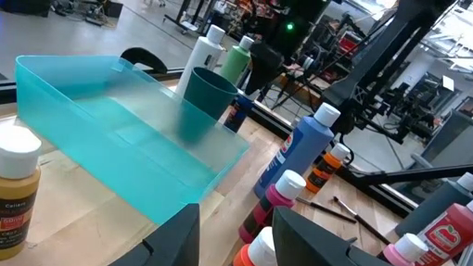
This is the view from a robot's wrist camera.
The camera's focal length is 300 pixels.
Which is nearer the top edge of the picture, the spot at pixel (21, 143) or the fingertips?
the spot at pixel (21, 143)
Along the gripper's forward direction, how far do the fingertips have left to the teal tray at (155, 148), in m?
approx. 0.344 m
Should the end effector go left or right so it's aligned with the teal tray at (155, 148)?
left
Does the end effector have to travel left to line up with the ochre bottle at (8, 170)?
yes
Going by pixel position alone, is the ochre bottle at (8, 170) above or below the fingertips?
above
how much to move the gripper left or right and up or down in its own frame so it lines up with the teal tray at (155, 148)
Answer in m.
0.092 m to the left, then 0.071 m down
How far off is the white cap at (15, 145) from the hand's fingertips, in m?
approx. 0.154 m
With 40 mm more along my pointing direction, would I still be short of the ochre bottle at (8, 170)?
yes
